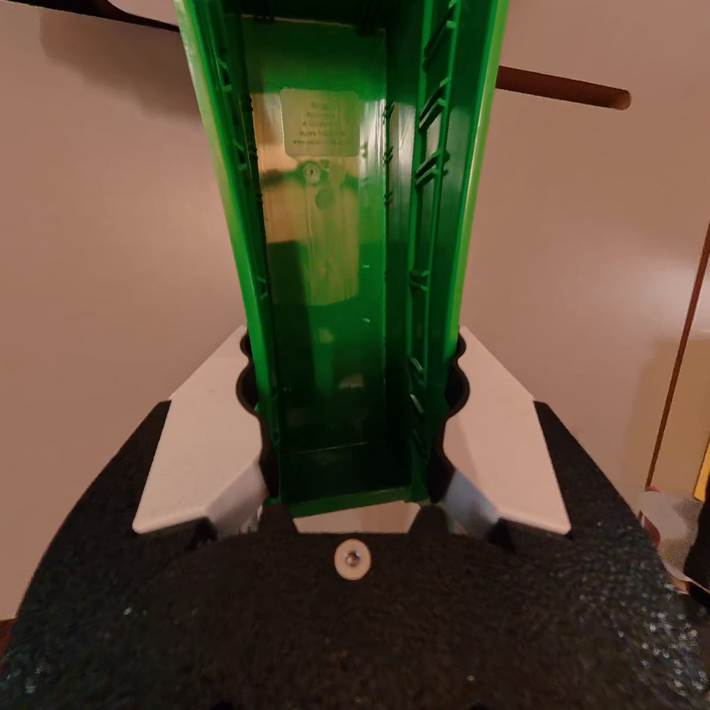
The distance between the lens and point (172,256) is 0.288 meters.
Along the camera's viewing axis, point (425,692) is 0.038 meters out.
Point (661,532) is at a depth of 0.248 meters.
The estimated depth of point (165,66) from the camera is 0.259 meters.
